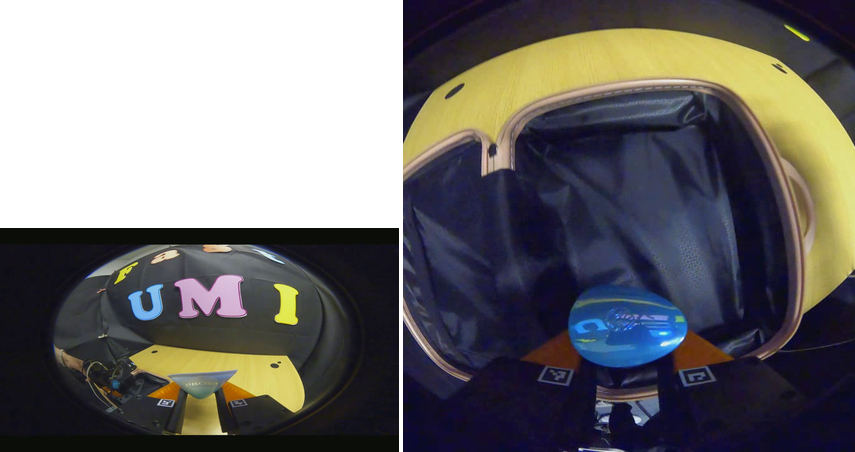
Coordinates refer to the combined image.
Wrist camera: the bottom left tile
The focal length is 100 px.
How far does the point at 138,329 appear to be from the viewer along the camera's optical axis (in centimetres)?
69.1

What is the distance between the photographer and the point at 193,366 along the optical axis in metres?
0.55

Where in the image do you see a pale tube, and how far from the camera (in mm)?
(201, 382), 98 mm

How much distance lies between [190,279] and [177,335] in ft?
1.42

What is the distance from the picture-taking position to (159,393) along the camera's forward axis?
0.09 meters

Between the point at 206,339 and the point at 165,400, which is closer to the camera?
the point at 165,400

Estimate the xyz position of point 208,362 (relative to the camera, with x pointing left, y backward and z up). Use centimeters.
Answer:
(-4.8, -56.4, -10.3)

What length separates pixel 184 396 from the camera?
0.10m

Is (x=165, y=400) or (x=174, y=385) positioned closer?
(x=165, y=400)

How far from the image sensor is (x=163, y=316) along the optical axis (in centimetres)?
56.6

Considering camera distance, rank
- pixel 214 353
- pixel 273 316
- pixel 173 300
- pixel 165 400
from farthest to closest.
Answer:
pixel 214 353 > pixel 173 300 > pixel 273 316 > pixel 165 400

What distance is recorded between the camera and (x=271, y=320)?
387 millimetres

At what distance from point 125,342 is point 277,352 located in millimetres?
1205

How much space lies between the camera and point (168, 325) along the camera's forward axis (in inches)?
23.89

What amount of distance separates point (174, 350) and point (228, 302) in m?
0.55

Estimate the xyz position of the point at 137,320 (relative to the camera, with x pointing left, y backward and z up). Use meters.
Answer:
(0.526, -0.631, 0.256)

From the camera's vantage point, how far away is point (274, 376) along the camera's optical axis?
1.154 feet

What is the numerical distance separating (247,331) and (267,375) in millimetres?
311
